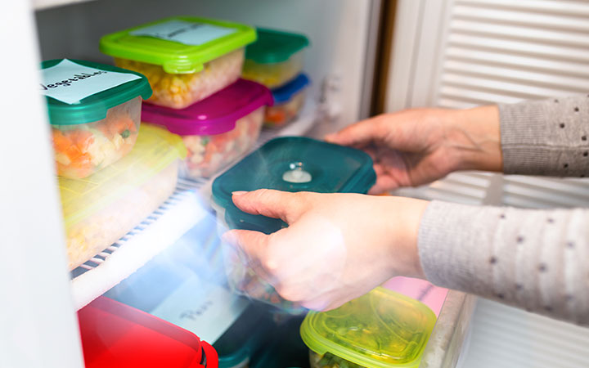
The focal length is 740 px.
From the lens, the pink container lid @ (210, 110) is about 81.2 centimeters away.
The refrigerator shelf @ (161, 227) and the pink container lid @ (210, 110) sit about 15.3 centimeters from each other.
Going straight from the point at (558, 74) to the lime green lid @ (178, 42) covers 47.5 centimeters.
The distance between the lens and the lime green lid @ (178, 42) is 79.3 centimeters.
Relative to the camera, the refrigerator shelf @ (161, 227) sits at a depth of 73.3 centimeters.
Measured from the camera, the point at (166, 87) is 78.8 centimeters away.
